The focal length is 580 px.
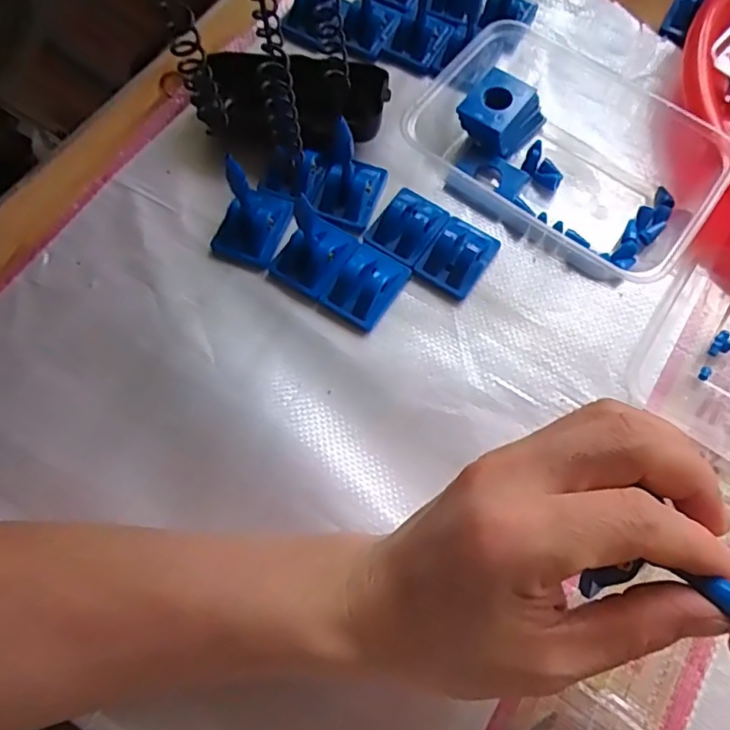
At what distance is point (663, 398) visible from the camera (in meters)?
0.294

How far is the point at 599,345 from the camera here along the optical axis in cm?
30.8

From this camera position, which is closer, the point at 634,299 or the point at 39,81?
the point at 634,299

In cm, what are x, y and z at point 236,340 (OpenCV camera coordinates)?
(-6.7, -1.3, 31.5)

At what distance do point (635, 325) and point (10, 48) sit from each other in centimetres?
107.9

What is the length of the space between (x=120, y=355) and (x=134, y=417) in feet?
0.116

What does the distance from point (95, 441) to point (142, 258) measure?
10.8 cm

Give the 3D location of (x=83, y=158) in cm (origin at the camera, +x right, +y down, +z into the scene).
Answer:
(-16.9, -12.6, 37.1)

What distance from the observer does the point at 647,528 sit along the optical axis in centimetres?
15.9

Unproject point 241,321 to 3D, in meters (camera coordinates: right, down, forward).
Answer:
(-0.065, -0.024, 0.320)

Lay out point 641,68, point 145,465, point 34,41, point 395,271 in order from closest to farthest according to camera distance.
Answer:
1. point 145,465
2. point 395,271
3. point 641,68
4. point 34,41

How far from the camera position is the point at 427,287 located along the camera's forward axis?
32.7cm

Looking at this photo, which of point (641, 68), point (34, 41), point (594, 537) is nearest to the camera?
point (594, 537)

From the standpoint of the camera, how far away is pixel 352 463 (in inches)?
11.43

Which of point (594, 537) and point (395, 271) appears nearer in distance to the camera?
point (594, 537)

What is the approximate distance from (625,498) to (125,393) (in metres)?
0.241

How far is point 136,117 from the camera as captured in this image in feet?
1.250

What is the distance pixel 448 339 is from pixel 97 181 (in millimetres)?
229

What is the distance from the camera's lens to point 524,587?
164mm

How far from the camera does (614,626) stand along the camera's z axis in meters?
0.172

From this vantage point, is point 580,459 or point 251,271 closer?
point 580,459

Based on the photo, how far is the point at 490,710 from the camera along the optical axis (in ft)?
0.811

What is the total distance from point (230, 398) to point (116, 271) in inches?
4.04
